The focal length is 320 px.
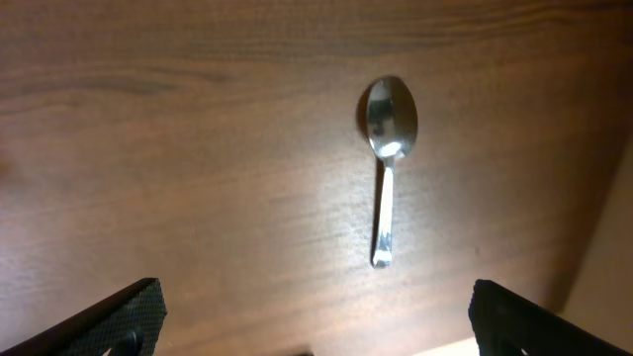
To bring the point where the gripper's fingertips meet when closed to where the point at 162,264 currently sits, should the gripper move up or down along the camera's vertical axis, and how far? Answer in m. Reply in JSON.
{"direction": "down", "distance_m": 0.040}

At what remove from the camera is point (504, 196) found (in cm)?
32.2

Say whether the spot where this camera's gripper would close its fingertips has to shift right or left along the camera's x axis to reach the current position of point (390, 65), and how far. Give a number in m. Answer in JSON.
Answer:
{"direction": "right", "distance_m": 0.057}

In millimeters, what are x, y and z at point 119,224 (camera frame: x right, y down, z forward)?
(-151, 38, 248)

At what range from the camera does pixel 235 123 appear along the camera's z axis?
9.15 inches

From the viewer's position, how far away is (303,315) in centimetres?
33.6

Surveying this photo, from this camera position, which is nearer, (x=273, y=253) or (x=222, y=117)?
(x=222, y=117)

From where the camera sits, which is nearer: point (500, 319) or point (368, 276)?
point (500, 319)

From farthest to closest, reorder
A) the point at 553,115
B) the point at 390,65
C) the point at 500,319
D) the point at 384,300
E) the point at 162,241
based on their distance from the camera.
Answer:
the point at 384,300 → the point at 553,115 → the point at 162,241 → the point at 390,65 → the point at 500,319

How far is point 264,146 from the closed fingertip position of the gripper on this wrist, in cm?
16.5

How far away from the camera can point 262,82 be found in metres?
0.224

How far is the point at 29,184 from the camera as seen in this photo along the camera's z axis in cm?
22.1

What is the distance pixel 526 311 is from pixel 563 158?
12.62 inches

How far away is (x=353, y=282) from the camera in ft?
1.084

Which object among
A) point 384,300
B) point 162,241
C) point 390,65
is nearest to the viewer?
point 390,65

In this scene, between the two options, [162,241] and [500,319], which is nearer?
[500,319]

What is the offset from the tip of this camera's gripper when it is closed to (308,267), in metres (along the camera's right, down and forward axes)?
(-0.005, 0.052, 0.214)

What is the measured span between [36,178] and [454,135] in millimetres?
321

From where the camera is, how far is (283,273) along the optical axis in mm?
305

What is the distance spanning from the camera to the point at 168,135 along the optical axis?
0.742ft

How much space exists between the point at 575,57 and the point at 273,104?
0.843ft

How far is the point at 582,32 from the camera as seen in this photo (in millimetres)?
258

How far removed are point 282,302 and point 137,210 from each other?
16.3 centimetres

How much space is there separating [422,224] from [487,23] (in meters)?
0.181

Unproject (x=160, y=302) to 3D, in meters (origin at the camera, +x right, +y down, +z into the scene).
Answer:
(-0.045, 0.037, 0.094)

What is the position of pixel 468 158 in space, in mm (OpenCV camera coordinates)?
(141, -16, 291)

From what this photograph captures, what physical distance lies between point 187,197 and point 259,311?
0.146 m
